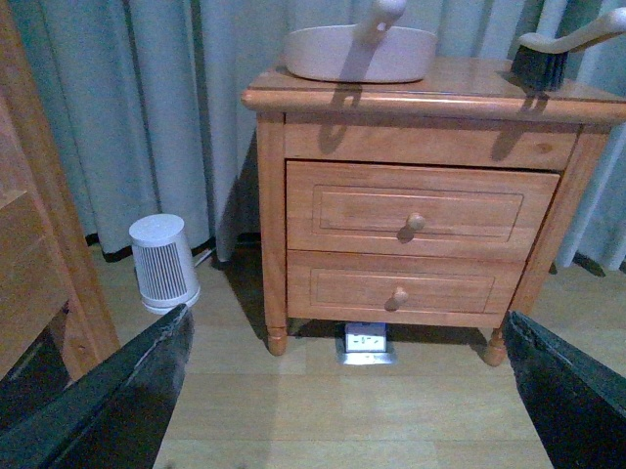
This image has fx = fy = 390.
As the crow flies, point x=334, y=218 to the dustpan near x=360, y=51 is 22.4 cm.
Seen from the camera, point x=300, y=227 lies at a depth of 58.6 cm.
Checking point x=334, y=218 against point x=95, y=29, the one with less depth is point x=334, y=218.
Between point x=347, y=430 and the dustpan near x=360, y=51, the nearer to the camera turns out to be the dustpan near x=360, y=51.
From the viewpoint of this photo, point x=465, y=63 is 68.0 cm away.
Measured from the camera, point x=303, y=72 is 51.6 cm away.
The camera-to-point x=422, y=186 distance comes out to 54.1 cm.
